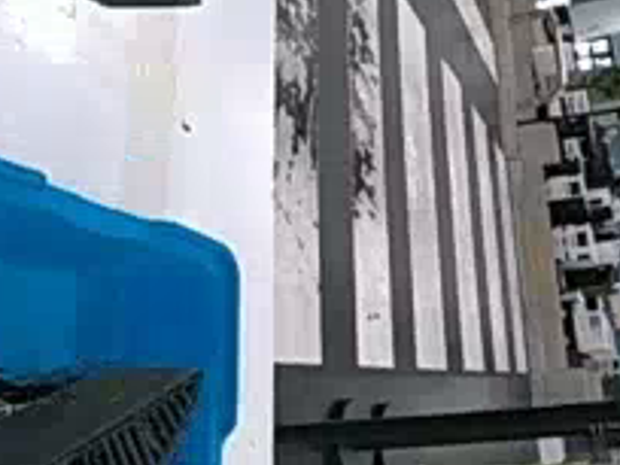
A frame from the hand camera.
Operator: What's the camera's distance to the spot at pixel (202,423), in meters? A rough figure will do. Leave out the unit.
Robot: 0.4
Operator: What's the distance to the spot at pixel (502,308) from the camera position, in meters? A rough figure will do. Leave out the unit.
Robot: 5.5
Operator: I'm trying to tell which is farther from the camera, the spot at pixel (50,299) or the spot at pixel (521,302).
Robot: spot at pixel (521,302)
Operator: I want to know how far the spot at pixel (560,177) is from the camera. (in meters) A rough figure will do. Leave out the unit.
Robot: 9.2
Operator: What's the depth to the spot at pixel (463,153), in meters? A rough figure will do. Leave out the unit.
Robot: 4.9
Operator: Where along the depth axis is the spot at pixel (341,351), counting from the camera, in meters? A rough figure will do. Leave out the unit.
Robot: 2.6
